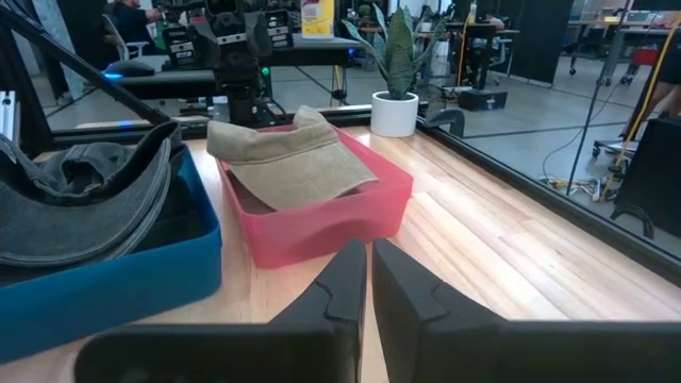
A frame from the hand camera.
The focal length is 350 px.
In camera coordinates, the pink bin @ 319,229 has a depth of 34.5 cm.
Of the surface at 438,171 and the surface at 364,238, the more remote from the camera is the surface at 438,171.
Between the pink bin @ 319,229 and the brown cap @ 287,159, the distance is 9.5 cm.
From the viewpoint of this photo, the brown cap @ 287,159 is 39.1 cm away.
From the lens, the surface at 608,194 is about 222.1 cm away.
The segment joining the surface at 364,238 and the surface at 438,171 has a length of 25.2 cm.
